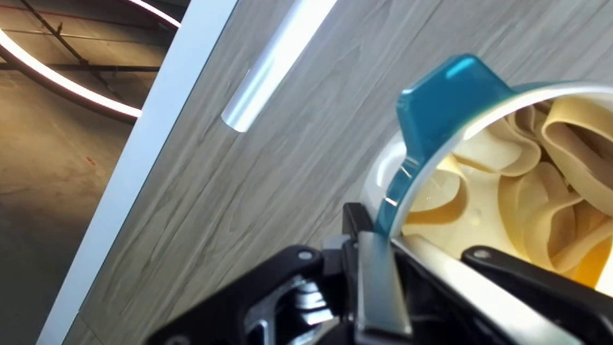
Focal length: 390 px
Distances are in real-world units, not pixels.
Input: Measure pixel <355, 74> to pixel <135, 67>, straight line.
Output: Roughly 392.4 cm in a straight line.
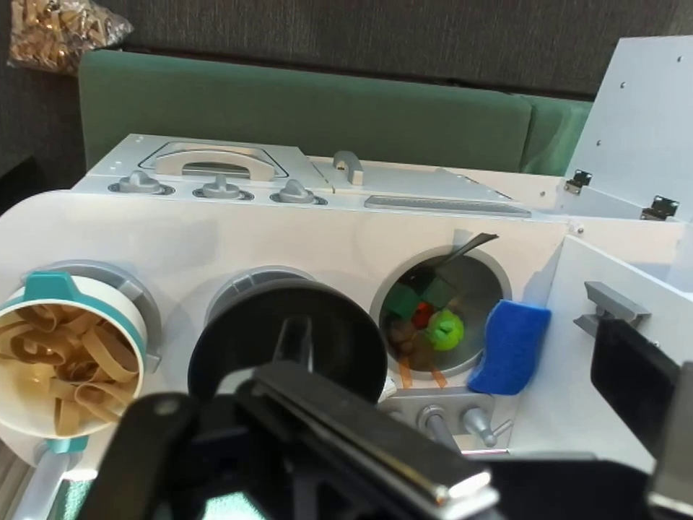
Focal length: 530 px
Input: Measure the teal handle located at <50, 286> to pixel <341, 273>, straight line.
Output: Roughly 24.9 cm in a straight line.
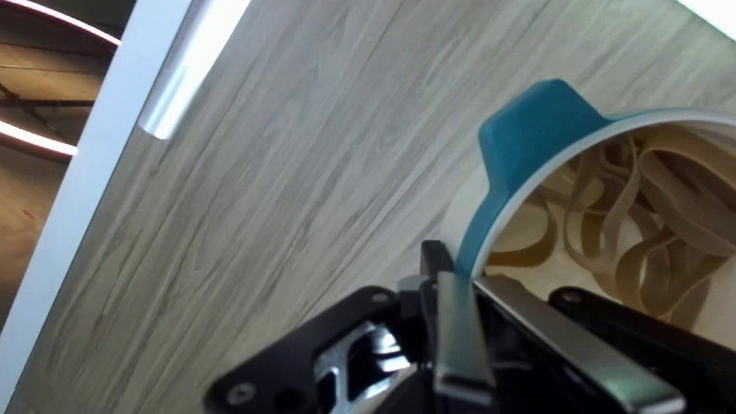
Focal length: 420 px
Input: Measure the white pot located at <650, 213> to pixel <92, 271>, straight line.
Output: Roughly 110.1 cm in a straight line.
